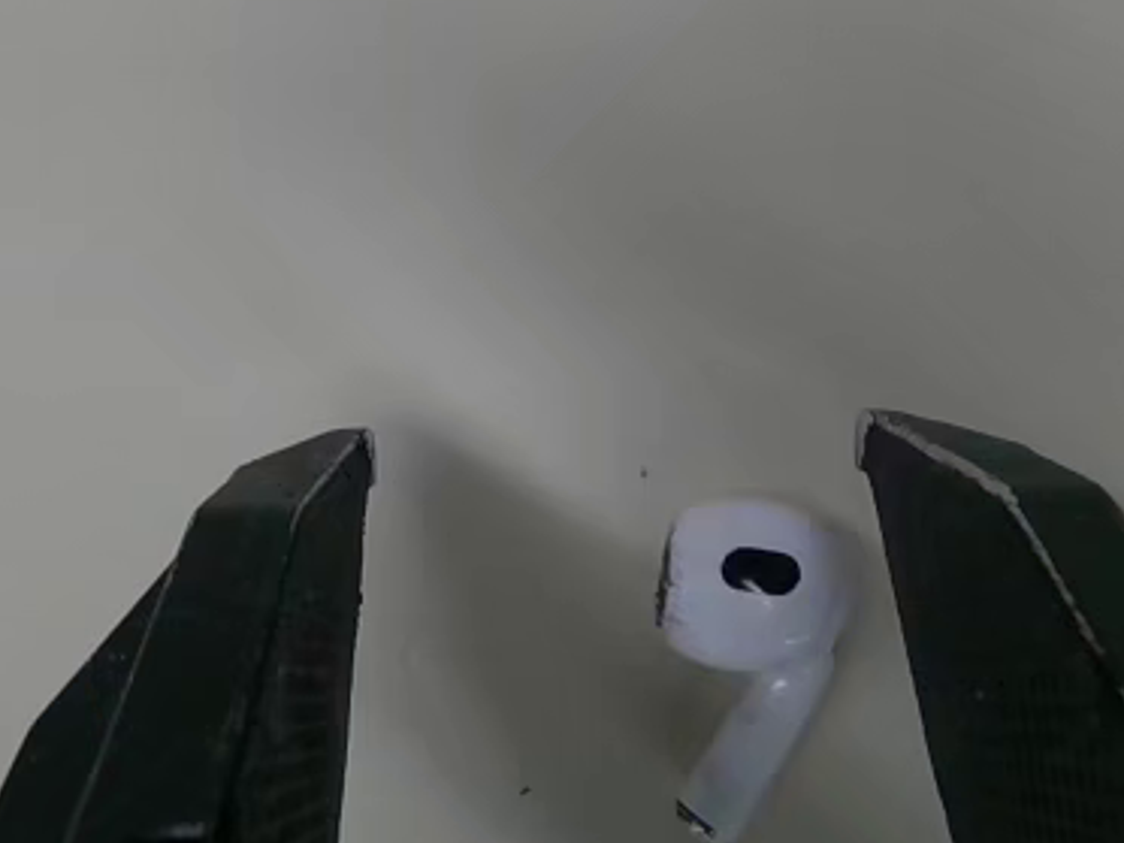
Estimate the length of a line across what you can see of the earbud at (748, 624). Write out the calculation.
Real size ≈ 2.8 cm
Edges: (703, 835), (774, 504)
Size in the image = sqrt((774 - 703)^2 + (835 - 504)^2) = 339 px
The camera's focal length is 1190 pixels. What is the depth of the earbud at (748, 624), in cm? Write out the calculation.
Depth = focal length * real size / size in the image = 1190 * 2.8 / 339 = 9.8 cm
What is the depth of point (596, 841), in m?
0.10
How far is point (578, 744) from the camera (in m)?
0.10
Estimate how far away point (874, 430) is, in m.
0.10
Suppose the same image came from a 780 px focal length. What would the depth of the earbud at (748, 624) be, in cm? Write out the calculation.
Depth = focal length * real size / size in the image = 780 * 2.8 / 339 = 6.4 cm
